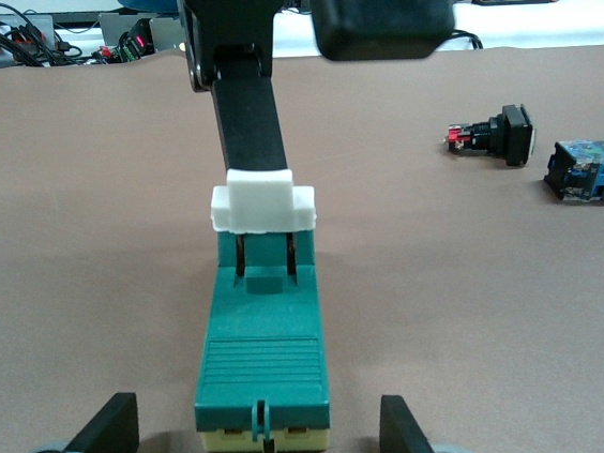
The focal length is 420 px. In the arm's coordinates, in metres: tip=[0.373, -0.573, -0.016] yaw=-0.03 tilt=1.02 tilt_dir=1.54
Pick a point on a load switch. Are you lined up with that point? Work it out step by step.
Load switch: pixel (259, 359)
Going straight down, the gripper lands at: (258, 418)
Error right in the picture ≈ 0.003 m
Error up in the picture ≈ 0.000 m
Picture right, in the arm's axes = (cos(yaw), sin(yaw)) = (cos(-0.03), sin(-0.03)) = (1.000, -0.030)
Picture up, in the arm's axes = (-sin(yaw), cos(yaw)) = (0.030, 1.000)
Move = error right × picture right + error up × picture up = 0.003 × (1.000, -0.030) + 0.000 × (0.030, 1.000) = (0.003, 0.000) m
Target = tip + move = (0.373, -0.573) + (0.003, 0.000) = (0.376, -0.573) m
Length of the move = √(0.003² + 0.000²) = 0.003 m
Lined up (within 0.02 m)? 0.003 < 0.02, so yes
